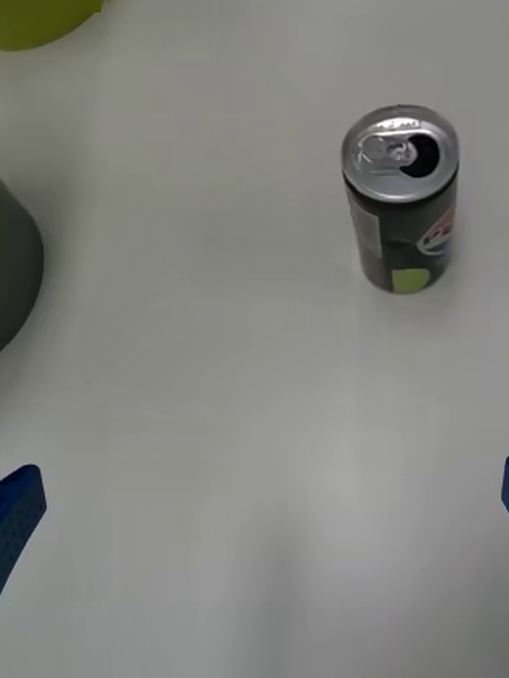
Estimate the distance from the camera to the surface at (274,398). 35.1 cm.
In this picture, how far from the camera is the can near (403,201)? 26.1 cm.
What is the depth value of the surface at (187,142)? 42.7 cm.
